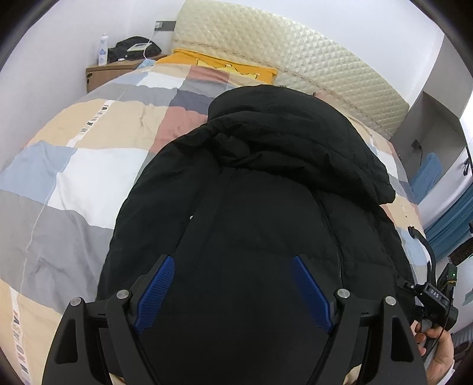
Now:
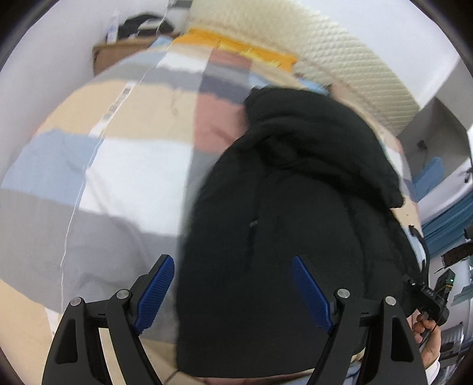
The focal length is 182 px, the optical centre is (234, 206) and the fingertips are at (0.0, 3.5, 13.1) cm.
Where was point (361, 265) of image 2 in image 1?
[338, 266]
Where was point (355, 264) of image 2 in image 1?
[329, 265]
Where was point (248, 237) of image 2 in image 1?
[182, 232]
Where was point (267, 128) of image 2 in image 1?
[217, 122]
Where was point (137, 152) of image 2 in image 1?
[101, 159]
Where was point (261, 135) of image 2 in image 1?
[209, 130]
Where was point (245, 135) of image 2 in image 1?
[192, 131]
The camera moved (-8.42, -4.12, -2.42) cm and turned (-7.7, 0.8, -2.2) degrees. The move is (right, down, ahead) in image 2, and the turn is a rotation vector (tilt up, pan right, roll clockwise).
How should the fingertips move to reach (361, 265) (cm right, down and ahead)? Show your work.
Match in image 1: (338, 266)
Lens distortion: too large to triangulate
Estimated depth ≈ 25.4 cm
Right of the camera ≈ 22.7 cm
Down from the camera ≈ 10.4 cm
From the fingertips = (right, down, depth) - fingertips = (22.7, 10.4, 25.4) - (0.0, 3.5, 13.1) = (22.7, 6.9, 12.3) cm
Between the fingers? no
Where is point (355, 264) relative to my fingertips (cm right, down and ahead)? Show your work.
Match in image 1: (329, 265)
Lens distortion: too large to triangulate
Estimated depth ≈ 25.1 cm
Right of the camera ≈ 20.8 cm
Down from the camera ≈ 9.8 cm
From the fingertips = (right, down, depth) - fingertips = (20.8, 9.8, 25.1) - (0.0, 3.5, 13.1) = (20.8, 6.3, 12.0) cm
Between the fingers? no
